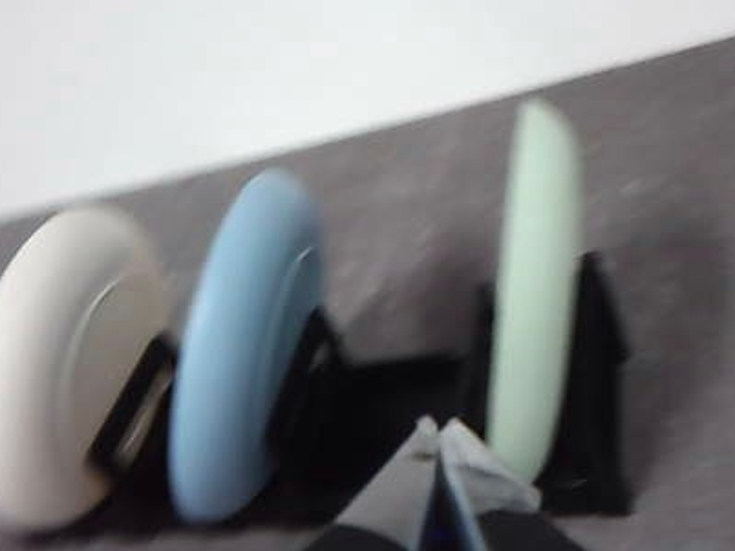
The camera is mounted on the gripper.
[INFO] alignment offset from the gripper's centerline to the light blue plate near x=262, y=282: Left 8.4 centimeters and down 6.6 centimeters.
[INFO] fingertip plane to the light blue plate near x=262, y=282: 24.9 centimeters.
